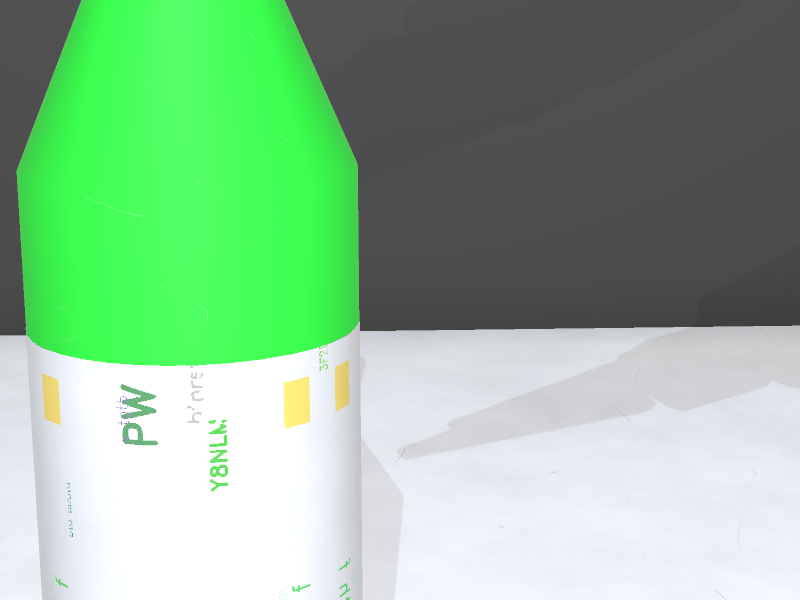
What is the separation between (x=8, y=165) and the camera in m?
0.92

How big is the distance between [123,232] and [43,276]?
26 mm

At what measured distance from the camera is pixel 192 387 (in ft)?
1.08

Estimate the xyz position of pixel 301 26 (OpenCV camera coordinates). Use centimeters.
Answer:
(-5.7, -15.7, 90.7)

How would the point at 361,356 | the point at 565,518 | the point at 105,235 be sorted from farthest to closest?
the point at 361,356 → the point at 565,518 → the point at 105,235

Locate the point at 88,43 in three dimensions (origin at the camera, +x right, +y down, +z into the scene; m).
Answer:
(-0.065, -0.054, 0.332)

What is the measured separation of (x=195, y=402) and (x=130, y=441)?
0.055 feet

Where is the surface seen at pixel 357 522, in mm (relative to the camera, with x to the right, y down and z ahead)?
(-10, 52, 368)

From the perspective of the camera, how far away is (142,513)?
1.102 ft

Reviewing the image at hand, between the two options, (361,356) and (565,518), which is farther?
(361,356)

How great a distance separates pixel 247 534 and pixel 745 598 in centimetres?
28.9

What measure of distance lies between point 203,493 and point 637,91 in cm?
63.6

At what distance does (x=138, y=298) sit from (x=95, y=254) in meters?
0.01

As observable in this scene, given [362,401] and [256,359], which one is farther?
[362,401]

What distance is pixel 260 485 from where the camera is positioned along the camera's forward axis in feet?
1.11

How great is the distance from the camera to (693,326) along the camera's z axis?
957mm

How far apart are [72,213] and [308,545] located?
0.293 feet

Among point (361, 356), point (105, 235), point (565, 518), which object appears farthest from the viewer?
point (361, 356)

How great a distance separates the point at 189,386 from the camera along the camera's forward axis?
1.079 ft

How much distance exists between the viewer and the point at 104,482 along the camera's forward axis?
33.7cm

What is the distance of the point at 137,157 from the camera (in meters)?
0.32

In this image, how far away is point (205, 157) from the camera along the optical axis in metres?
0.32
